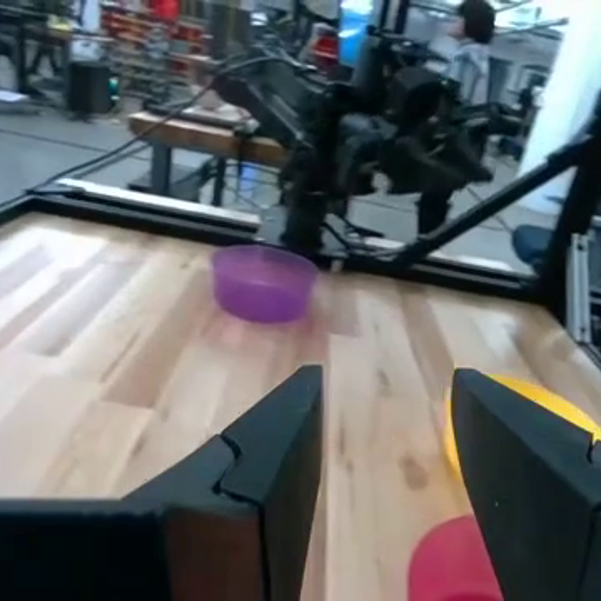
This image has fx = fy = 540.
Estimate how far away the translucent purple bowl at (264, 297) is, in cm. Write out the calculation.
Physical size ≈ 10.7 cm
Opposite edges: (214, 271), (309, 297)
Size in the image = √((309 - 214)² + (297 - 271)²) = 98 px
Depth = focal length × physical size / size in the image = 540 × 10.7 / 98 = 59.0 cm
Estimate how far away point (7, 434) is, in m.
0.359
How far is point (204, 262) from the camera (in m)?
0.718
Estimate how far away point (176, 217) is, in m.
0.812
